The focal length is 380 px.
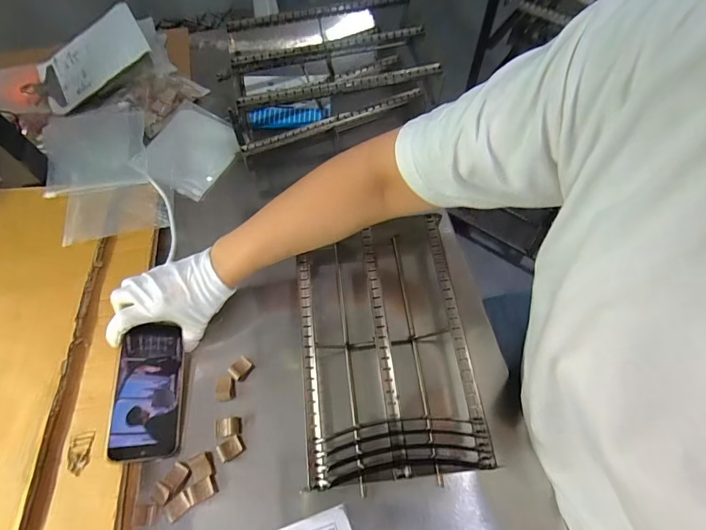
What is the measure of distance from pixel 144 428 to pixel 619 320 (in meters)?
0.482

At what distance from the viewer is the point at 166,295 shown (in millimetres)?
446

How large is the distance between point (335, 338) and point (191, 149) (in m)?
0.421

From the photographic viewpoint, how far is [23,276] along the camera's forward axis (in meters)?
0.524

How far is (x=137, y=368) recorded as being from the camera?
1.511 ft

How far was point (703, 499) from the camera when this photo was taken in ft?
0.700

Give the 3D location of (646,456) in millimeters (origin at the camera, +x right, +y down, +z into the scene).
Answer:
(185, 120, 240)

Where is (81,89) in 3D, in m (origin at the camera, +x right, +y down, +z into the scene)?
(-0.492, -0.318, 0.690)

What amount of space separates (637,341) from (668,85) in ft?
0.475

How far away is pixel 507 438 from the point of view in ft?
1.608

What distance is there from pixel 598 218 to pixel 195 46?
88.6cm

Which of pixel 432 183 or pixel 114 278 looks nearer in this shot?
pixel 432 183

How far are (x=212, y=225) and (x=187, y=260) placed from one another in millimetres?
176

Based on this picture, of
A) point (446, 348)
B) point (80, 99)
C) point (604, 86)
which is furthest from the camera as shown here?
point (80, 99)

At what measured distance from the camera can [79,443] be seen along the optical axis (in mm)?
441

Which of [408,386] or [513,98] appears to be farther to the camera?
[408,386]

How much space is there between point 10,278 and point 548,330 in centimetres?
66.0

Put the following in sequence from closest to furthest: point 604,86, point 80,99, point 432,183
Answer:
point 604,86 < point 432,183 < point 80,99

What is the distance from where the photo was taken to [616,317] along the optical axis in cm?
24.1

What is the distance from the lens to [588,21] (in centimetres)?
21.9

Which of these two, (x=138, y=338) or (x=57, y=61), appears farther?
(x=57, y=61)

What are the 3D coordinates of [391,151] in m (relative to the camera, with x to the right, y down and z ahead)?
(0.037, -0.109, 0.365)

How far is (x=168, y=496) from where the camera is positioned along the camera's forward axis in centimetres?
42.9
